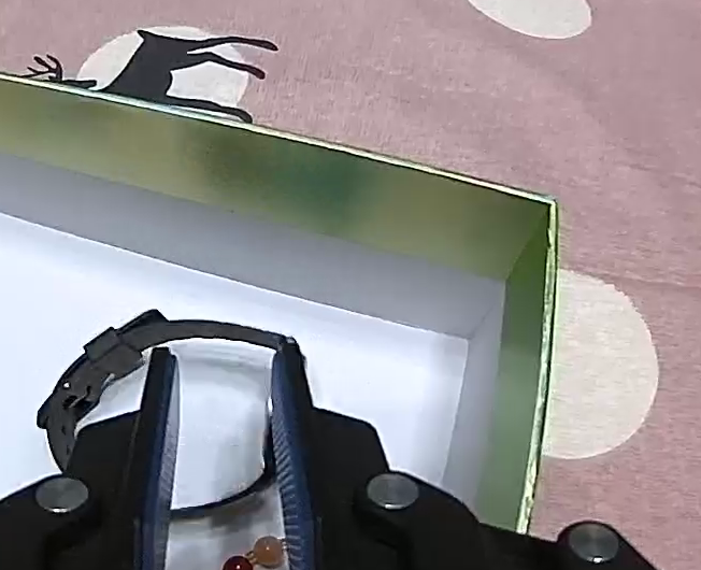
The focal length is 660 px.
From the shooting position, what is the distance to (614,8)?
0.323 m

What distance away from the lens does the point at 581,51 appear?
0.980 ft

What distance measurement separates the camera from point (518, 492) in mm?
119

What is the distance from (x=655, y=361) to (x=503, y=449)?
0.359 ft

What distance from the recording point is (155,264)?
0.211m

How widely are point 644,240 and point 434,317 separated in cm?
10.3

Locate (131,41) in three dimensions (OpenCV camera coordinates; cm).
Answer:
(-9.6, -10.9, 27.0)

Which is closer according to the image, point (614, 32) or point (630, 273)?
point (630, 273)

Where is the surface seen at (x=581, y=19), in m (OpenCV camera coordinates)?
(0.126, -0.132, 0.313)

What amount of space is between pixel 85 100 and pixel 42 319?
80 millimetres

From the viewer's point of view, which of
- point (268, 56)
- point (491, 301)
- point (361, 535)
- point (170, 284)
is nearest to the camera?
point (361, 535)

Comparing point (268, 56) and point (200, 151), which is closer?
point (200, 151)

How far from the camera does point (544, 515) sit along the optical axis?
188mm

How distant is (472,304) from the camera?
19.2 cm

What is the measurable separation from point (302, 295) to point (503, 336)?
0.069 m

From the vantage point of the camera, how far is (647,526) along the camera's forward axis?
188 millimetres

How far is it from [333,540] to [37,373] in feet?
0.478

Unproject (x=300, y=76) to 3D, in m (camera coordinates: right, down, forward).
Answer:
(-0.020, -0.087, 0.268)

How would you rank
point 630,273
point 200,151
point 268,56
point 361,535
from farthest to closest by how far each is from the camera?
1. point 268,56
2. point 630,273
3. point 200,151
4. point 361,535

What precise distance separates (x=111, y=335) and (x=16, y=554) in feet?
0.393

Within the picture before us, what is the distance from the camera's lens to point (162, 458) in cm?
9.0

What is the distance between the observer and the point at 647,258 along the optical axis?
0.786ft

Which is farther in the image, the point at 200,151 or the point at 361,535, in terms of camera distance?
the point at 200,151
